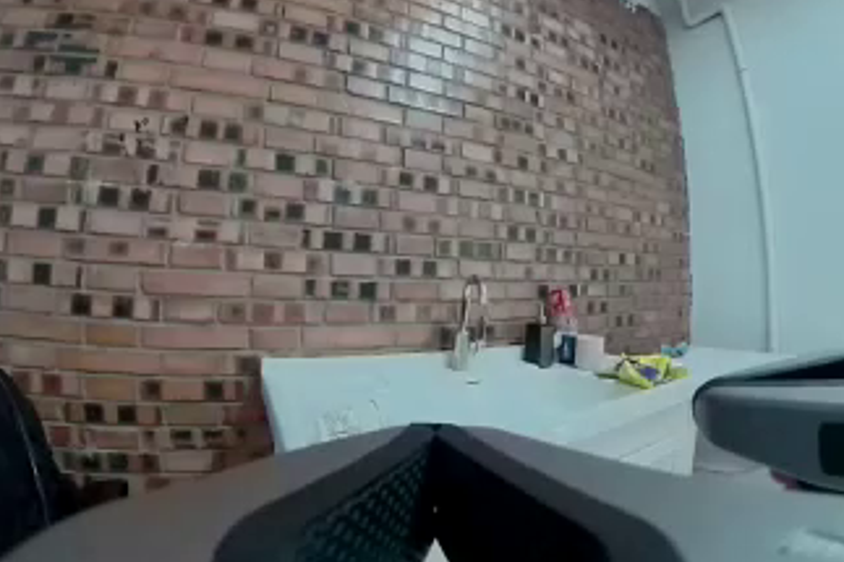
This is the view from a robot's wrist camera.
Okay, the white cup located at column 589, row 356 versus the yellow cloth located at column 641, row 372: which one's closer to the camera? It's the yellow cloth.
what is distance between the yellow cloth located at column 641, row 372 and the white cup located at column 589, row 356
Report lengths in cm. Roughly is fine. They're about 21 cm apart.
